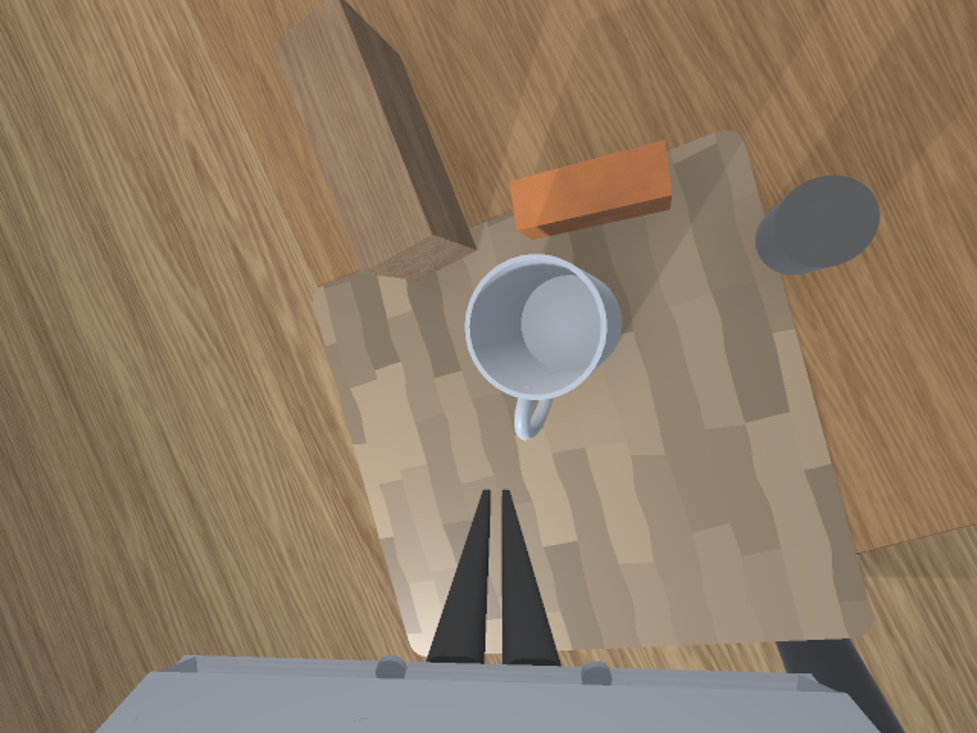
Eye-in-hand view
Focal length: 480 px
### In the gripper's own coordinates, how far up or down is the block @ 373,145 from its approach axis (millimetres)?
up: 163

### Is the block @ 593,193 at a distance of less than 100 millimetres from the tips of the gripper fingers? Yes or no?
no

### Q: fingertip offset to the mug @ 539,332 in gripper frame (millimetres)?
right: 32 / up: 37 / forward: 219

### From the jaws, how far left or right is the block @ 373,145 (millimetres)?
left: 83

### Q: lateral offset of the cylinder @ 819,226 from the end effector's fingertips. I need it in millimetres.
right: 175

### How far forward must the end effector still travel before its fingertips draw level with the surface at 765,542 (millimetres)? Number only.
164

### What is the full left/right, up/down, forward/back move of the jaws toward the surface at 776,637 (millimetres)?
right: 199 / down: 175 / forward: 156

